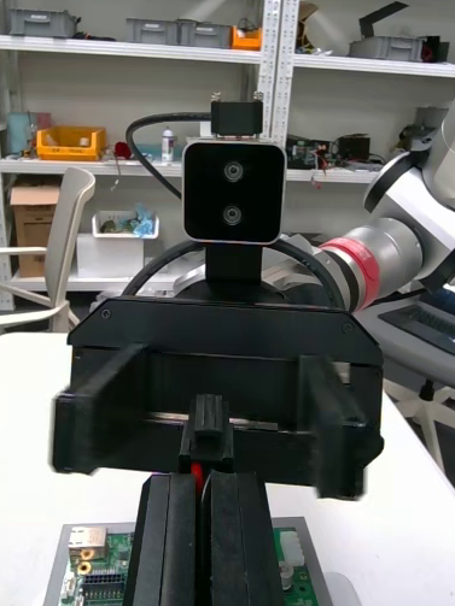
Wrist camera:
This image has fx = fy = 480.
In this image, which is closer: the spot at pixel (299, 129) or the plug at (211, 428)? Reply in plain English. It looks like the plug at (211, 428) is nearer.
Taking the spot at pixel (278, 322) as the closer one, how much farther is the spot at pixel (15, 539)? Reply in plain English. Approximately 345 millimetres.
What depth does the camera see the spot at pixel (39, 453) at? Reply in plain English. Somewhere near 646 millimetres.
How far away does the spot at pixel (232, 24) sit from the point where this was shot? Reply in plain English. That's 2637 millimetres.
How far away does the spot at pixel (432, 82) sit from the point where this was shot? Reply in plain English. About 2869 millimetres.
